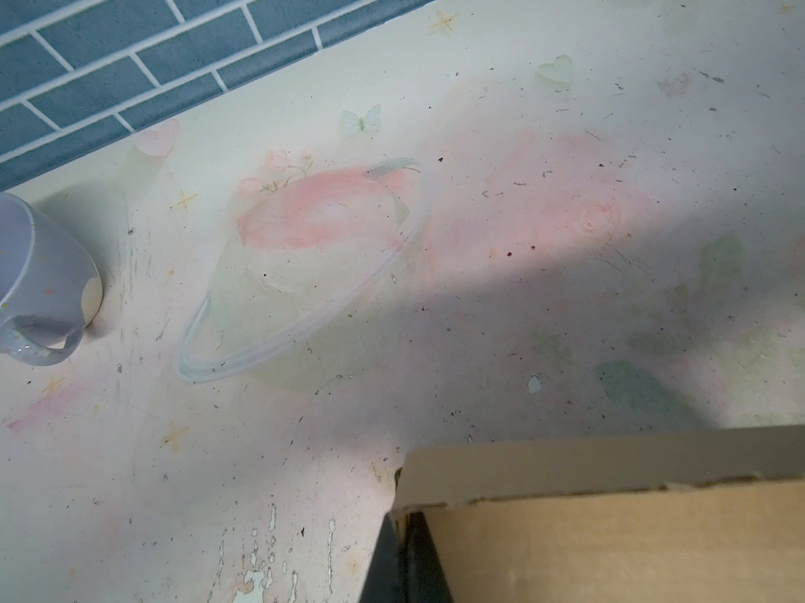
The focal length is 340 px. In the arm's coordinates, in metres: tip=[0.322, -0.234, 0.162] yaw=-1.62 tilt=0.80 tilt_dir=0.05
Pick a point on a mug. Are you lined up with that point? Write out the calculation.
Mug: at (17, 285)
Going straight down, the gripper lands at: (419, 480)
Offset right in the image ≈ -0.285 m
Offset up in the image ≈ 0.126 m
Image right, in the arm's axes = (cos(yaw), sin(yaw)) = (cos(-1.62), sin(-1.62)) = (-0.049, -0.999)
Image up, in the arm's axes = (-sin(yaw), cos(yaw)) = (0.999, -0.049)
Move = offset right × image right + offset up × image up = -0.285 × (-0.049, -0.999) + 0.126 × (0.999, -0.049) = (0.140, 0.279) m
Target = tip + move = (0.322, -0.234) + (0.140, 0.279) = (0.462, 0.045) m
Length of the move = √(0.140² + 0.279²) = 0.312 m
Lined up (within 0.02 m)? 0.312 ≥ 0.02, so no
